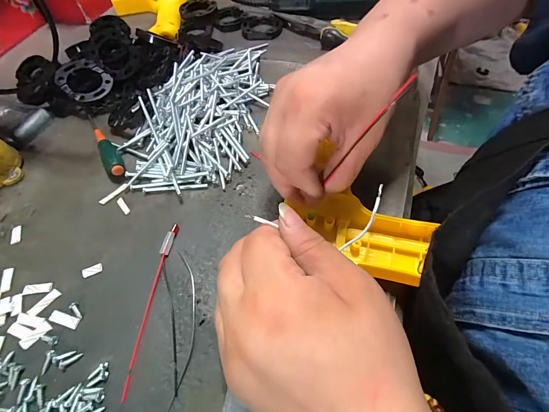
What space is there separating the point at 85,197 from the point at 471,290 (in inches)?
12.39

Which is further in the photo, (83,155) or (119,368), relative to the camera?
(83,155)

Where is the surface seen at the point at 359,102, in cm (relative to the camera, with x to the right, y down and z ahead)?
(4.8, -5.8, 16.4)

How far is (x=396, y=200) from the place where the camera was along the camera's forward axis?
253mm

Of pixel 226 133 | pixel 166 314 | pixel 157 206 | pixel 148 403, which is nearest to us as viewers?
pixel 148 403

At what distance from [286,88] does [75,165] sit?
248 mm

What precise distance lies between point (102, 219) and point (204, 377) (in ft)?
0.536

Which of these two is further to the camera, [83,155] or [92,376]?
[83,155]

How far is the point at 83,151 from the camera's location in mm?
304

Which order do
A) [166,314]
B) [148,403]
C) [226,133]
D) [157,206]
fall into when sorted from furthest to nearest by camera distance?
[226,133] → [157,206] → [166,314] → [148,403]

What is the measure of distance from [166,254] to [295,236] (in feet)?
0.423

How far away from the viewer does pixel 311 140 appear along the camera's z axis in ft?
0.542

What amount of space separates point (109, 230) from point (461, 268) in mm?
270

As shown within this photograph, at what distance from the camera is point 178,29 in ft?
1.396

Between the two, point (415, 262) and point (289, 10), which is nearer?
point (415, 262)

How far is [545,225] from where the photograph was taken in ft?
0.474

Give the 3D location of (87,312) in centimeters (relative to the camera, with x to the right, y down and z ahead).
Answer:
(-14.1, 8.0, 21.5)

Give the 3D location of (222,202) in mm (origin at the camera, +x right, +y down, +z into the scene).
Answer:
(-46, -4, 255)

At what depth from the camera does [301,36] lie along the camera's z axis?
409 millimetres

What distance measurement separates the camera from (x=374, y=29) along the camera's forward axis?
0.605 feet

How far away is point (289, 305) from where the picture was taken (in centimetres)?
11.5

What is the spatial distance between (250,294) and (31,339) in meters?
0.193

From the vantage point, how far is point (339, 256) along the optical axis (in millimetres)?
145
